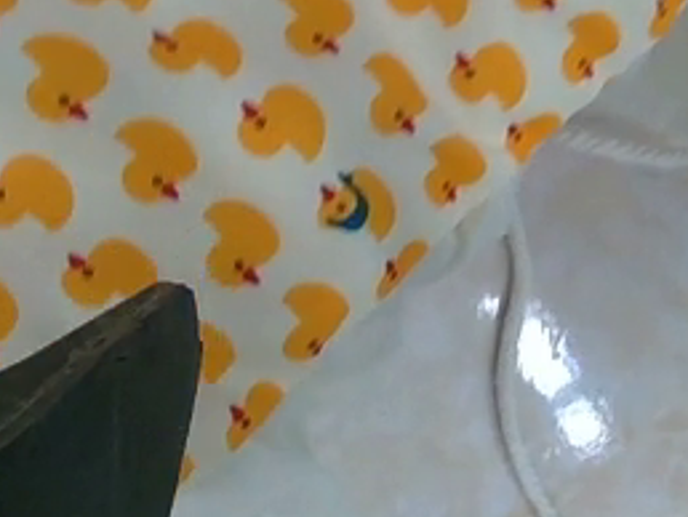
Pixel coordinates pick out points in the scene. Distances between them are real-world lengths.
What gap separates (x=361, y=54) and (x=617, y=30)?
5.6 cm

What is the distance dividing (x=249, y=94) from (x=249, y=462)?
15.8 centimetres

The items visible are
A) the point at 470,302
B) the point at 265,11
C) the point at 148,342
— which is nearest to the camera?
the point at 148,342

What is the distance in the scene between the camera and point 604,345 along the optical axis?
354mm

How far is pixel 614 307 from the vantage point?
0.355 metres

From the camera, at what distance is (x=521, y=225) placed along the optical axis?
34.3 centimetres

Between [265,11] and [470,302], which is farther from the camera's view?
[470,302]

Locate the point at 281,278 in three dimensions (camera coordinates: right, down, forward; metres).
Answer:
(-0.012, 0.004, 0.205)

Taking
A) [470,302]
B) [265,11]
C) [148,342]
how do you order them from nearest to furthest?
[148,342] < [265,11] < [470,302]

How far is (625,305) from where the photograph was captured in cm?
35.5

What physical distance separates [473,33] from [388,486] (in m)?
0.175

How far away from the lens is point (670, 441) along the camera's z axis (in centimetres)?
36.2

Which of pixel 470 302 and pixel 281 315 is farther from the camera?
pixel 470 302

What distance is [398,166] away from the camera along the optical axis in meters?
0.208

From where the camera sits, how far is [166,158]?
0.638 ft

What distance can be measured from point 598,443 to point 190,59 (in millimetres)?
222

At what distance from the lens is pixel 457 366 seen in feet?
1.114

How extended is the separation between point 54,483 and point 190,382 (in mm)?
48

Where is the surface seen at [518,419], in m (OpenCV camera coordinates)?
(0.058, 0.053, 0.346)

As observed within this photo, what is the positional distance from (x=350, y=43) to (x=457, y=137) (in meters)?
0.030

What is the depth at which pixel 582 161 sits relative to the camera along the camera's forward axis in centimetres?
34.9

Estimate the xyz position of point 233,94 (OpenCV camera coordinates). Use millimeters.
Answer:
(-20, -30, 194)
